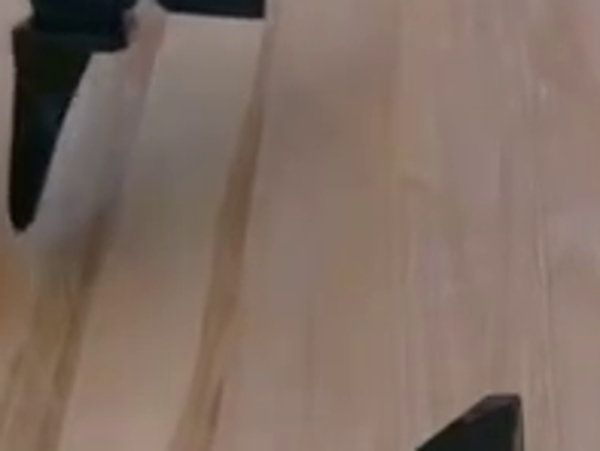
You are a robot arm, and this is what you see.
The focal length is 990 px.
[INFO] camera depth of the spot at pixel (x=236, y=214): 12.9 in.
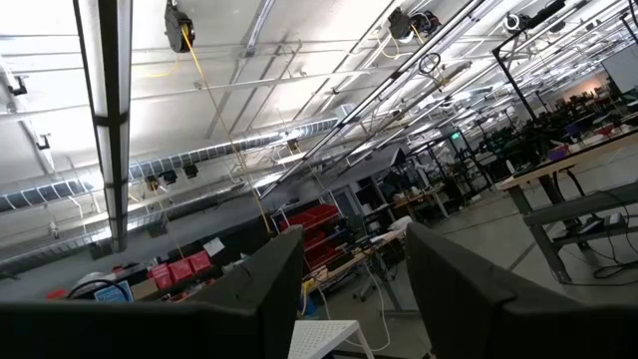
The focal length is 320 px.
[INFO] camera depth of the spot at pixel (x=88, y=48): 54.0 in.
